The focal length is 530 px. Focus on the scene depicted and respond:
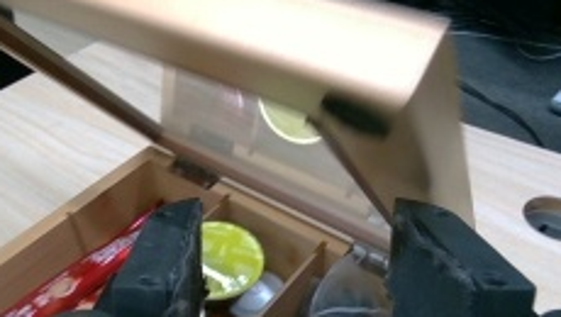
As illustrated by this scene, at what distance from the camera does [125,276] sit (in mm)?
70

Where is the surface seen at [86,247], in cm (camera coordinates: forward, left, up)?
(33.5, 12.6, -5.8)

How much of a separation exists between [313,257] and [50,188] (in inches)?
10.70

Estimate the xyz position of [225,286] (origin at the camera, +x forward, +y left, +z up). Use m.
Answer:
(0.275, 0.029, -0.068)

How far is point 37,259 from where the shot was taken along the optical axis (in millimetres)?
305

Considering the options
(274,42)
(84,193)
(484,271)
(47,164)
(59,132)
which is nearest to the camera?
(484,271)

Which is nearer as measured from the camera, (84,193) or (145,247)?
(145,247)

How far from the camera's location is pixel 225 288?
0.900ft

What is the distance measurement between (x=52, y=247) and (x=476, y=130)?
1.267 feet

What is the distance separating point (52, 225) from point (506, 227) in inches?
12.77

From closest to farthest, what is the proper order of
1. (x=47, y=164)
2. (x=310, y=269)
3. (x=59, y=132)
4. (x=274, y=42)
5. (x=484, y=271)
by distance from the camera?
(x=484, y=271) < (x=274, y=42) < (x=310, y=269) < (x=47, y=164) < (x=59, y=132)

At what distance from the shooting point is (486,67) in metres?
1.876

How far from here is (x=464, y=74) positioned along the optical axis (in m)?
1.838

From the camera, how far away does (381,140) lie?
0.282ft

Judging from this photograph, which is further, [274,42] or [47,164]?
[47,164]

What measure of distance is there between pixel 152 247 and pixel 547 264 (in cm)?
37.2

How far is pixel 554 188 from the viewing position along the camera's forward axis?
444 millimetres

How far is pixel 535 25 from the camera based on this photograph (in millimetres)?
1745

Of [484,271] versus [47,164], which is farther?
[47,164]

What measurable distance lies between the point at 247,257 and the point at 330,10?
213 millimetres

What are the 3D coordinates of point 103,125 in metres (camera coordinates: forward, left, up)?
(0.522, 0.176, 0.032)

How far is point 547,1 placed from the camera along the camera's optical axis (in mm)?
1672

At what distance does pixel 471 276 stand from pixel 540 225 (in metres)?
0.394
